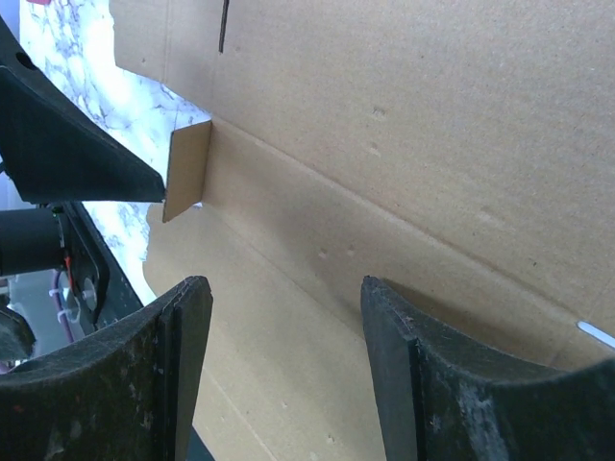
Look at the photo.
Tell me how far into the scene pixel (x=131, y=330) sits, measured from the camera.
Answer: approximately 9.2 centimetres
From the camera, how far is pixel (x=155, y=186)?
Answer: approximately 18.8 centimetres
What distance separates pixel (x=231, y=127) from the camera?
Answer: approximately 20.3 centimetres
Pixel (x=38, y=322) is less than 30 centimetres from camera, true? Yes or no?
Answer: no
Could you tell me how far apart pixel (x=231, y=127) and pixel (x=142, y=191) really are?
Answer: approximately 5.2 centimetres
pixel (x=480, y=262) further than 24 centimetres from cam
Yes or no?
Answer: no
